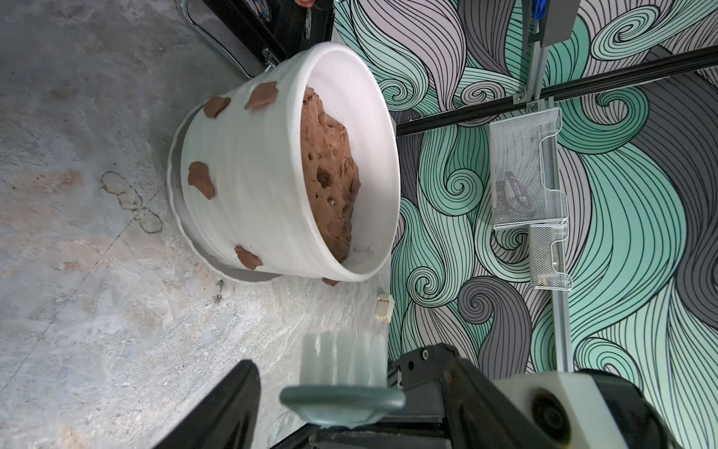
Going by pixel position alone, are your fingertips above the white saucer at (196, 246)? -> no
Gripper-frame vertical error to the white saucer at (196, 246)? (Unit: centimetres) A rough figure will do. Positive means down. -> 4
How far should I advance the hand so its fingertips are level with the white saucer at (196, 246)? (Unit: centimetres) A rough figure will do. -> 16
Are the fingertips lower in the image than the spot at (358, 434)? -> no
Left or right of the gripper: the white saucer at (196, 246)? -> left
